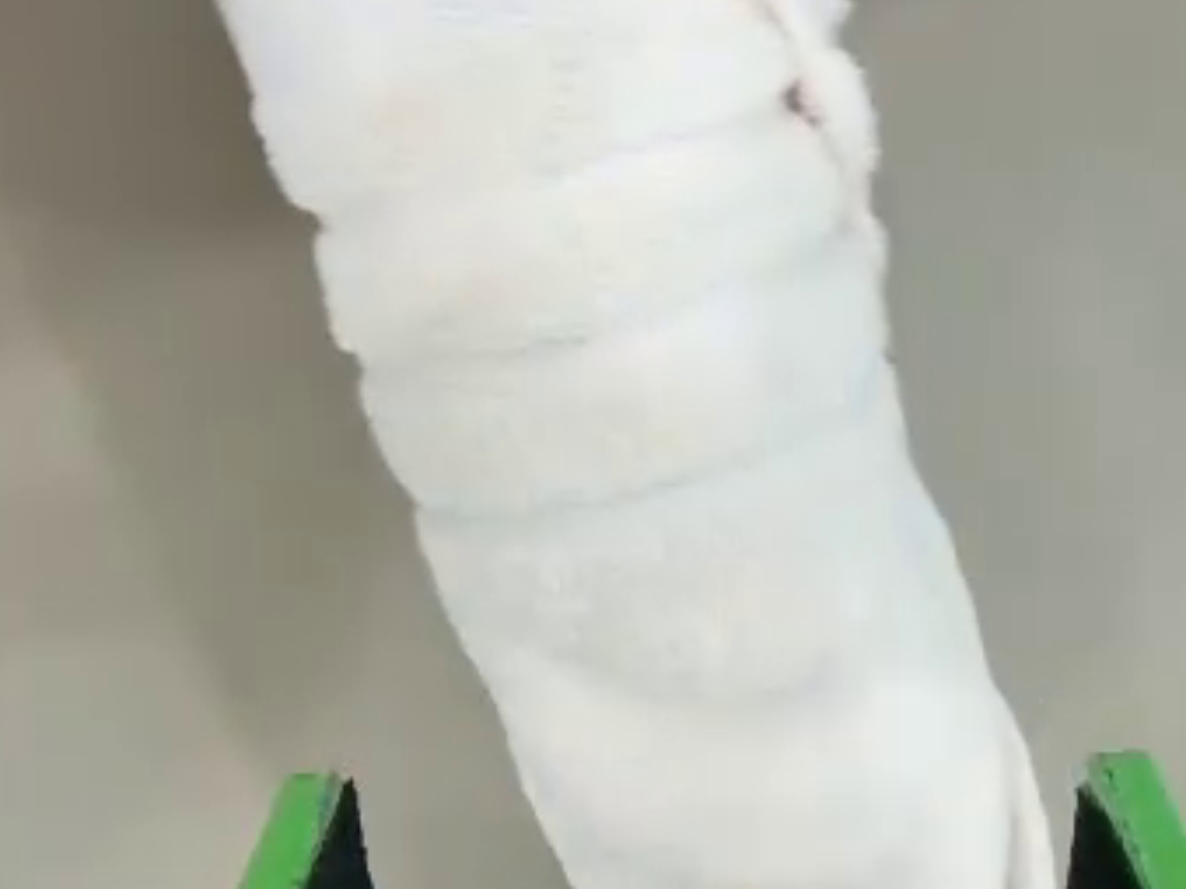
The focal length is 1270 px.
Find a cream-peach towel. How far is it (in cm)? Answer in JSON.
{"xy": [638, 428], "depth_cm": 14.8}
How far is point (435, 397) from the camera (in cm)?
14.9
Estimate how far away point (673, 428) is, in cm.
14.8
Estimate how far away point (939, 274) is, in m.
0.229
